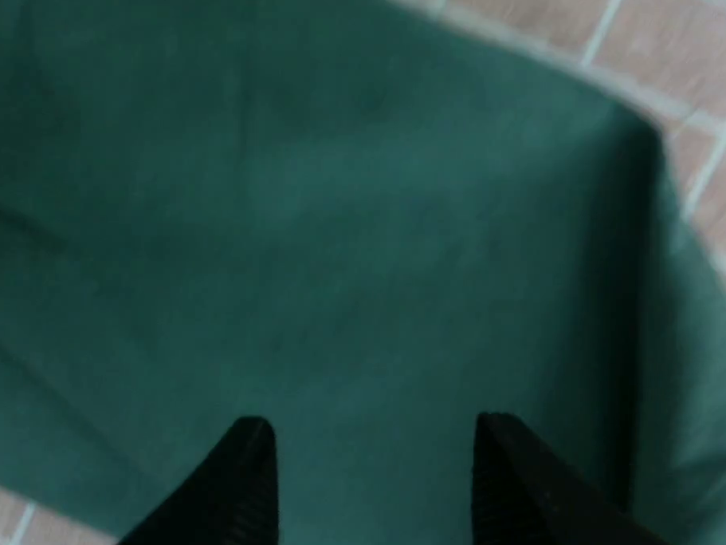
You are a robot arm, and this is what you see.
Input: Let me know whether the spot at column 526, row 61 is farther from the camera than 0.09 m.
Output: yes
Input: What's the z-distance of the spot at column 313, row 495 from the camera, in metres?
Output: The spot at column 313, row 495 sits about 0.227 m away.
Input: I'd like to know the distance between the spot at column 130, row 140 and the spot at column 313, row 495. Report lengths in metres.
Output: Approximately 0.123 m.
Input: In this picture, how far from the camera is the spot at column 573, row 452, in metres?
Output: 0.225 m, roughly.
